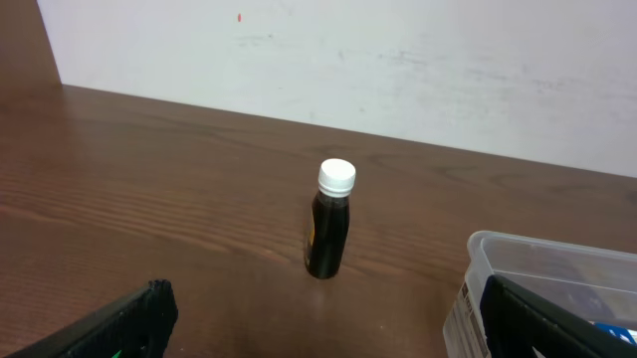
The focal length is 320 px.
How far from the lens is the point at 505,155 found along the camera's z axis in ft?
2.007

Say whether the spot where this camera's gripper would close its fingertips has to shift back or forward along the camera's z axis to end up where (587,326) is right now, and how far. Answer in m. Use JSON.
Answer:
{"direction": "back", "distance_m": 0.032}

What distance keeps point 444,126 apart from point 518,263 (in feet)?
1.295

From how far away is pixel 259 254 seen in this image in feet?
1.070

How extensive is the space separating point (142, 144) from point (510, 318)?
1.685 ft

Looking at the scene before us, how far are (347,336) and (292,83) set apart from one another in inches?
17.64

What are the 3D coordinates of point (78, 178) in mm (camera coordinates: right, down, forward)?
(-297, -2, 391)

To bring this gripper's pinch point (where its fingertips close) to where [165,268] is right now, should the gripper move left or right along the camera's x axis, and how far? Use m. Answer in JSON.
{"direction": "left", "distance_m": 0.142}

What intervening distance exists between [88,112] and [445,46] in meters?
0.608

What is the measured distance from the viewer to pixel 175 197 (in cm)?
38.4

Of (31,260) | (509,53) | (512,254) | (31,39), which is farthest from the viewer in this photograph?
(31,39)

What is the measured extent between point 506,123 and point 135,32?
68.2 centimetres

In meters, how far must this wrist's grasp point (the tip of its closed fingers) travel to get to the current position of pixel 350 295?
0.217

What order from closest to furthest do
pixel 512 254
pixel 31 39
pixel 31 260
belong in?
pixel 512 254
pixel 31 260
pixel 31 39

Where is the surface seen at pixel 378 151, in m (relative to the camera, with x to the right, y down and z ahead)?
(0.099, -0.049, 0.561)

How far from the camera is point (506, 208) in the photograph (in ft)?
1.511

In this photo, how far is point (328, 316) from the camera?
27.6 cm

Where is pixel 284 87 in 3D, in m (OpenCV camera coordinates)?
(-0.068, -0.170, 0.590)

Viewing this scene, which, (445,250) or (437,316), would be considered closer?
(437,316)

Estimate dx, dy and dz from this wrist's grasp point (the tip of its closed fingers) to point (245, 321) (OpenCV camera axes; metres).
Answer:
(-0.061, 0.082, 0.167)

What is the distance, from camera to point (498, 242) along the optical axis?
9.17 inches

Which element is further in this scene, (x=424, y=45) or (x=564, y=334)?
(x=424, y=45)

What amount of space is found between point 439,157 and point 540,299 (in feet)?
1.730

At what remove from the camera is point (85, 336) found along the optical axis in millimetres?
62

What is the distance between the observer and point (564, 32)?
1.629 ft

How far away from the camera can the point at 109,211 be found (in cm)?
35.0
